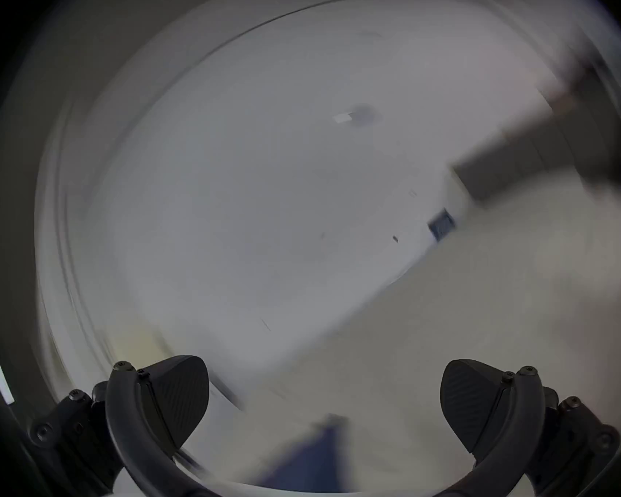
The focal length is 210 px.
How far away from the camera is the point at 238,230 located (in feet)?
4.25

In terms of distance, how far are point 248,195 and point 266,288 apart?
60.6 cm

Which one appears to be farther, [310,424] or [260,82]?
[260,82]

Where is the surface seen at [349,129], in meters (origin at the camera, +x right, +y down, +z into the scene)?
(0.243, -0.779, 1.203)

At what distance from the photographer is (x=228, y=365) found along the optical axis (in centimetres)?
130.7

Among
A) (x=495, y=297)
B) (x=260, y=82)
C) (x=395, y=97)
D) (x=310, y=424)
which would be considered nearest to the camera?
(x=495, y=297)

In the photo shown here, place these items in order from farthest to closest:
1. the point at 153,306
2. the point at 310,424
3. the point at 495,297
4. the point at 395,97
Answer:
1. the point at 153,306
2. the point at 395,97
3. the point at 310,424
4. the point at 495,297

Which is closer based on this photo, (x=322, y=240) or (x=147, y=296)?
(x=322, y=240)

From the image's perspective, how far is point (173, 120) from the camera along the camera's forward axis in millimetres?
1373

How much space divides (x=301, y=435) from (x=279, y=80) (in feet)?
6.72

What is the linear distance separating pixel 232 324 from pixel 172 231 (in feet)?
2.71

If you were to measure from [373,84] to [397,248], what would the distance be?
1215mm

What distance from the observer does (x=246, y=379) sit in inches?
50.64

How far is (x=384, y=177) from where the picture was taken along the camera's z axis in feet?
3.86

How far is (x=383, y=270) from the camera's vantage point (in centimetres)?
116.9

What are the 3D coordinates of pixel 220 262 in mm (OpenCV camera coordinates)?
(-600, 90, 1312)

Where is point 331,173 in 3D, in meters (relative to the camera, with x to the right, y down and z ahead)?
(0.126, -0.463, 1.219)

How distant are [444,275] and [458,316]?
265 millimetres

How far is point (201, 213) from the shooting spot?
4.376ft

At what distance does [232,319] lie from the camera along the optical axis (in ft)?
4.27

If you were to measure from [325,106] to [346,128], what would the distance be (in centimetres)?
22.9

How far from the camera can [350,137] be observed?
1.20 m

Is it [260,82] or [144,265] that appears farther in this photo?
[144,265]
